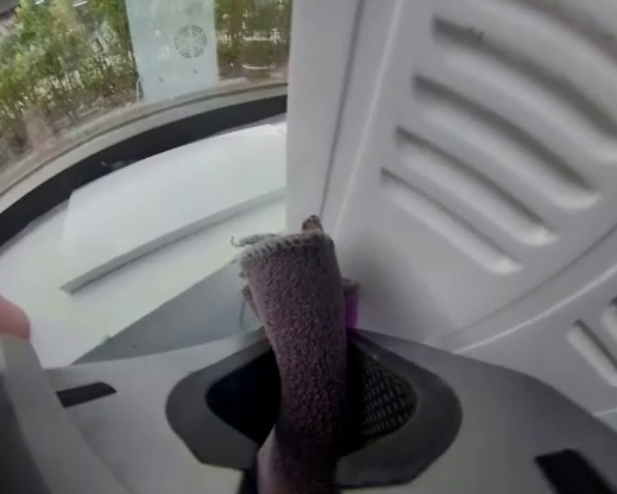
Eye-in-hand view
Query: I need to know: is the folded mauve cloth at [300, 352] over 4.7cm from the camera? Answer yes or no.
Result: Yes.
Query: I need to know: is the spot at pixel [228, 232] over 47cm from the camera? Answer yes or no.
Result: No.
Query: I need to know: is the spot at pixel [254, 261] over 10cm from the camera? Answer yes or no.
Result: No.
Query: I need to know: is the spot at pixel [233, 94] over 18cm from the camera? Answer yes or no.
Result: Yes.
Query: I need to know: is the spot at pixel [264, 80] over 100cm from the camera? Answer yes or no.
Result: No.
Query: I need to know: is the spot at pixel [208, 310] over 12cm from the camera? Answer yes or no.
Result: Yes.
